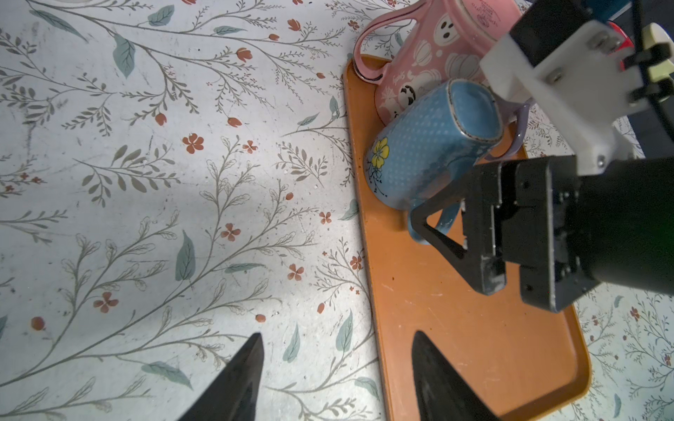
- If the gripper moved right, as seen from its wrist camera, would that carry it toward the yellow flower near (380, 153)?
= yes
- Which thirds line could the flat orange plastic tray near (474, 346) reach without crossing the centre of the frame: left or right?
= right
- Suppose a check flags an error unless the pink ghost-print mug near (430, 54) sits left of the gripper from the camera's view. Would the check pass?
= no
